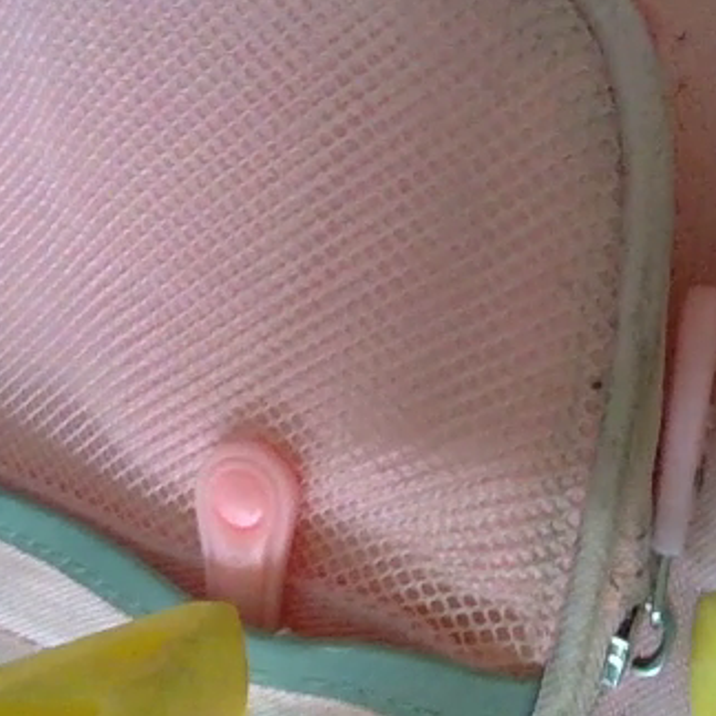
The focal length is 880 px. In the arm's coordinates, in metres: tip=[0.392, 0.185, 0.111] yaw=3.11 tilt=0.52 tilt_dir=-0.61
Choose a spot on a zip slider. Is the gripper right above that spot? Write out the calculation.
Zip slider: pixel (701, 314)
Where the gripper would land: (488, 614)
Offset right in the picture ≈ 0.020 m
Offset up in the picture ≈ 0.034 m
Picture right, in the arm's axes = (cos(yaw), sin(yaw)) = (cos(3.11), sin(3.11)) = (-1.000, 0.032)
Picture up, in the arm's axes = (-sin(yaw), cos(yaw)) = (-0.032, -1.000)
Move = offset right × picture right + offset up × picture up = 0.020 × (-1.000, 0.032) + 0.034 × (-0.032, -1.000) = (-0.021, -0.033) m
Target = tip + move = (0.392, 0.185) + (-0.021, -0.033) = (0.371, 0.152) m
Length of the move = √((-0.021)² + (-0.033)²) = 0.039 m
Lined up (within 0.02 m)? 0.039 ≥ 0.02, so no
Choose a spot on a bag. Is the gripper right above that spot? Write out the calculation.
Bag: pixel (323, 146)
Where the gripper would land: (488, 614)
Offset right in the picture ≈ -0.018 m
Offset up in the picture ≈ 0.052 m
Picture right, in the arm's axes = (cos(yaw), sin(yaw)) = (cos(3.11), sin(3.11)) = (-1.000, 0.032)
Picture up, in the arm's axes = (-sin(yaw), cos(yaw)) = (-0.032, -1.000)
Move = offset right × picture right + offset up × picture up = -0.018 × (-1.000, 0.032) + 0.052 × (-0.032, -1.000) = (0.016, -0.053) m
Target = tip + move = (0.392, 0.185) + (0.016, -0.053) = (0.408, 0.132) m
Length of the move = √(0.016² + (-0.053)²) = 0.055 m
Lined up (within 0.02 m)? 0.055 ≥ 0.02, so no
